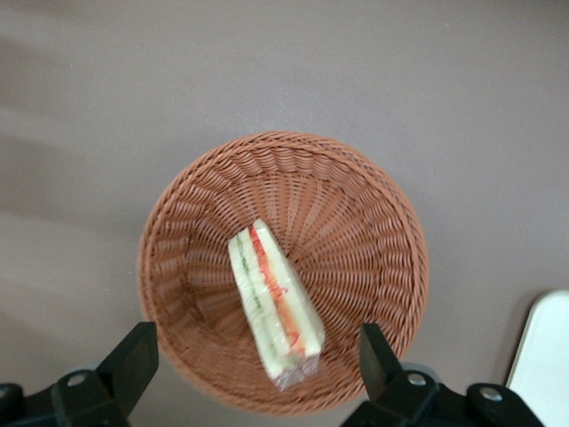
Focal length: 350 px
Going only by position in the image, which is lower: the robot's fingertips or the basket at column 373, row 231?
the robot's fingertips

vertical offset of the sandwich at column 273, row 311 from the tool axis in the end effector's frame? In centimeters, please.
down by 5 centimeters

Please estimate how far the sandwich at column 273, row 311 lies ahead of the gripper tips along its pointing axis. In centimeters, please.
13 centimeters

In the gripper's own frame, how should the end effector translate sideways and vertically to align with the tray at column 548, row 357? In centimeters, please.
right by 32 centimeters / down by 15 centimeters

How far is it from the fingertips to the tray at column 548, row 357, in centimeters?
42 centimeters

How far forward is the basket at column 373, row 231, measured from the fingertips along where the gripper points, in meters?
0.22 meters

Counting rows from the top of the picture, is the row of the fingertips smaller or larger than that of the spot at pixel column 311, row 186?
larger

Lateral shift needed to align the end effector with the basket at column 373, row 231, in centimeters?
right by 11 centimeters

